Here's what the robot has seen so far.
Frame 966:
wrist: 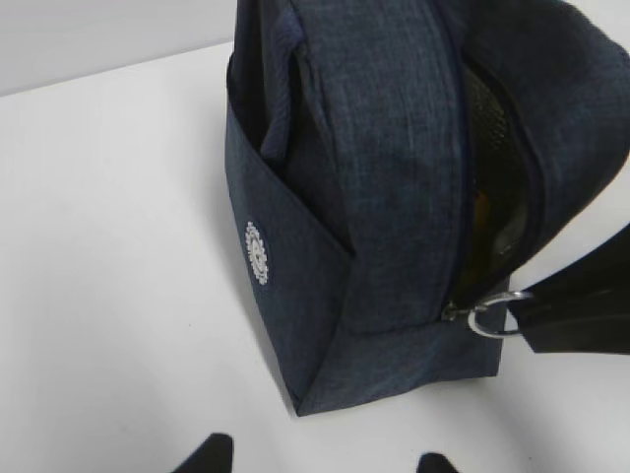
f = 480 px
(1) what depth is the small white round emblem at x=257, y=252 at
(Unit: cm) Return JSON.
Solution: {"value_cm": 25.3}
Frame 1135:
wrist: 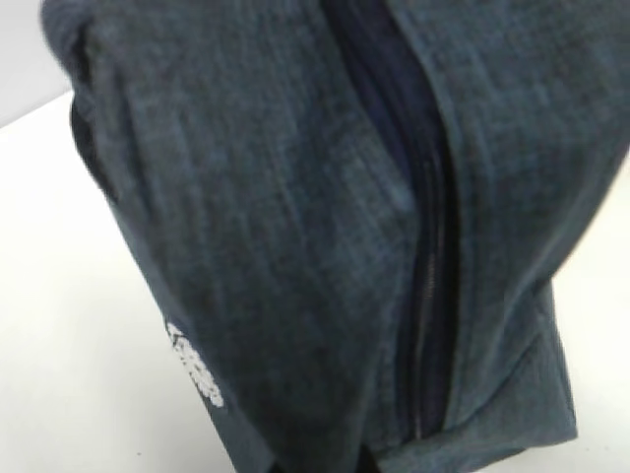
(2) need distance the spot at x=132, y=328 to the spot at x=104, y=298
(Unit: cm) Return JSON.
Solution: {"value_cm": 2.9}
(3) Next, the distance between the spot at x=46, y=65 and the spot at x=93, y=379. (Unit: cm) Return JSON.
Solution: {"value_cm": 28.8}
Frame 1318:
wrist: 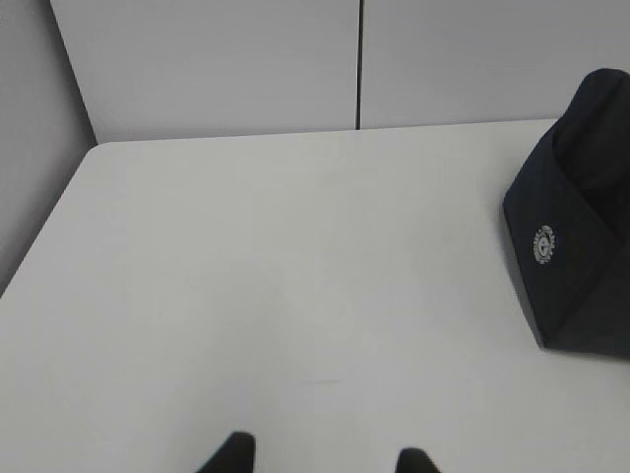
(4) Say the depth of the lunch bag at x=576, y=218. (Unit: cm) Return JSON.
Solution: {"value_cm": 37.8}
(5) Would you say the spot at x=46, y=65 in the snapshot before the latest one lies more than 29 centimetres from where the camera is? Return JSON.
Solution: {"value": true}
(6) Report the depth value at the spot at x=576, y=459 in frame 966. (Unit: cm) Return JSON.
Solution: {"value_cm": 25.2}
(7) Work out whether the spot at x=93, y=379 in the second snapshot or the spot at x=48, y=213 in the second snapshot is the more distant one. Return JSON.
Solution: {"value": "spot at x=48, y=213 in the second snapshot"}
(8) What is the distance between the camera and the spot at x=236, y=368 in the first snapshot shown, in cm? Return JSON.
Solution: {"value_cm": 27.5}
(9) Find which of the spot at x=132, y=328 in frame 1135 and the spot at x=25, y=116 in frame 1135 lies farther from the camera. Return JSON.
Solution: {"value": "spot at x=25, y=116 in frame 1135"}
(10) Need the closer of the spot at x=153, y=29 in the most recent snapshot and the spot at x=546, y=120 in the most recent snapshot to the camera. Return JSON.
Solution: {"value": "spot at x=153, y=29 in the most recent snapshot"}
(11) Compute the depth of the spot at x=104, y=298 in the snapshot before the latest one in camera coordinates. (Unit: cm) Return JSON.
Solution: {"value_cm": 27.4}
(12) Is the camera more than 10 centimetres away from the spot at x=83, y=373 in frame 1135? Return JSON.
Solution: {"value": true}
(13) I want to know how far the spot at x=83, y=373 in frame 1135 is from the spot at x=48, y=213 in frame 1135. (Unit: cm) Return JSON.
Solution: {"value_cm": 13.0}
